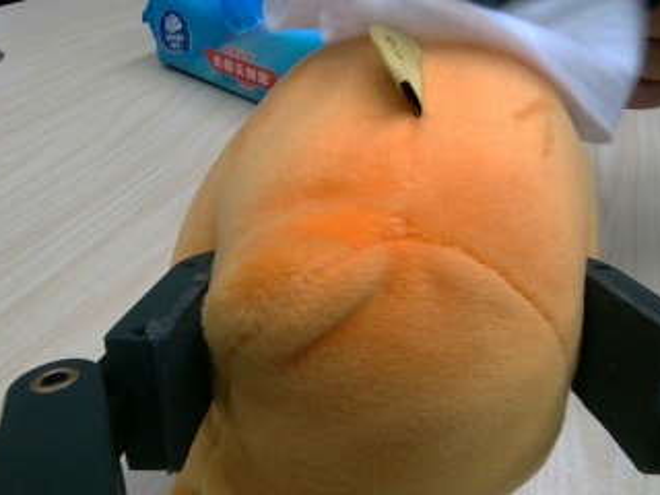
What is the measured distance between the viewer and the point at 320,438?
0.063m

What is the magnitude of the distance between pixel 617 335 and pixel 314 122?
0.062m

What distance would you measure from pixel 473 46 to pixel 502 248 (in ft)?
0.134

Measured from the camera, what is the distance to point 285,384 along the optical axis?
0.063 metres

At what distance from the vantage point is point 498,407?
0.198ft

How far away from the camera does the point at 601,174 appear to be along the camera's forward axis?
278 mm

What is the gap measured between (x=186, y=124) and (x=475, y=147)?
0.843 feet

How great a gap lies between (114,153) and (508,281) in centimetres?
25.6

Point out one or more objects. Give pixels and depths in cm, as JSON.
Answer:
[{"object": "small tan label", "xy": [399, 58], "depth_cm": 7.2}]

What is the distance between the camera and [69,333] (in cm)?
17.3

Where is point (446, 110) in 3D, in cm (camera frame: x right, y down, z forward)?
(1.8, -2.1, 6.9)

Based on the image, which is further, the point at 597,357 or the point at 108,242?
the point at 108,242

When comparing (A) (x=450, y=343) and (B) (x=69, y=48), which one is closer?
(A) (x=450, y=343)

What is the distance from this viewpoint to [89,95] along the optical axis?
1.016 feet

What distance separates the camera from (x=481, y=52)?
0.258 feet

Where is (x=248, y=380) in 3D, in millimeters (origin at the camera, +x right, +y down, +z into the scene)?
(-12, 19, 66)

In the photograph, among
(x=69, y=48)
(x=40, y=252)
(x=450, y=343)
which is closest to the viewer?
(x=450, y=343)

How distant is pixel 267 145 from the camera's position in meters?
0.074
